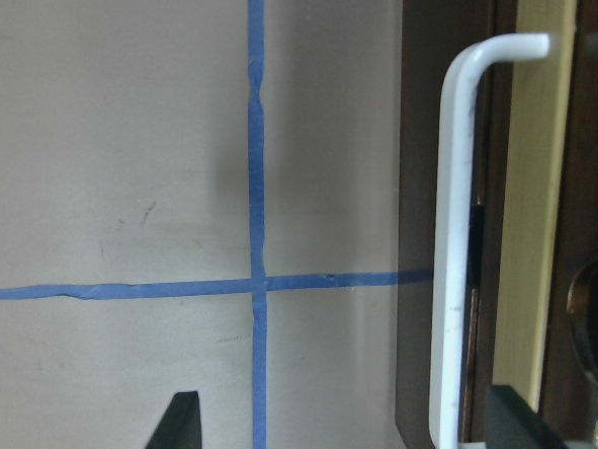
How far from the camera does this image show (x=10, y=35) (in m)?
0.28

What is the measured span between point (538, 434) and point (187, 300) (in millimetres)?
249

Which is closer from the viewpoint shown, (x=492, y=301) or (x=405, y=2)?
(x=492, y=301)

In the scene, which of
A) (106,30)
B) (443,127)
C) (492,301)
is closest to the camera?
(443,127)

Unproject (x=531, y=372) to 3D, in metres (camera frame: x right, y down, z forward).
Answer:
(0.087, 0.055, 0.173)

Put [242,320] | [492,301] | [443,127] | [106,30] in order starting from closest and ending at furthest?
[443,127] < [492,301] < [106,30] < [242,320]

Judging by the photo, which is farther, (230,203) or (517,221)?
(230,203)

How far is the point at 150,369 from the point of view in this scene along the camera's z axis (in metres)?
0.33

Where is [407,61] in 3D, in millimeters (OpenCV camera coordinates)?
(68, -102, 293)

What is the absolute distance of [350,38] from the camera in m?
0.30

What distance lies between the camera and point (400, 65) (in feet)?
1.00

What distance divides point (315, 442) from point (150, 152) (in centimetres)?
24.5

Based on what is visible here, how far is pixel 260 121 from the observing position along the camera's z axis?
0.30 metres

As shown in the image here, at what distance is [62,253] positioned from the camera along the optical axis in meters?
0.31

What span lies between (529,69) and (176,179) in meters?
0.21

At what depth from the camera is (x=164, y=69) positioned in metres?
0.29

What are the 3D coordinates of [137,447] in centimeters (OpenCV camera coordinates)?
(-11.8, 16.3, 34.1)

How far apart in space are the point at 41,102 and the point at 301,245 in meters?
0.18

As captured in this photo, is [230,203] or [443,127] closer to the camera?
[443,127]

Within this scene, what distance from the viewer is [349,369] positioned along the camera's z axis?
34.9cm

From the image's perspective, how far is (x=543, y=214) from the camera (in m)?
0.16

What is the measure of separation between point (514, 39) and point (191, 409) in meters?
0.16

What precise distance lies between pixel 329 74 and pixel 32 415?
1.014ft
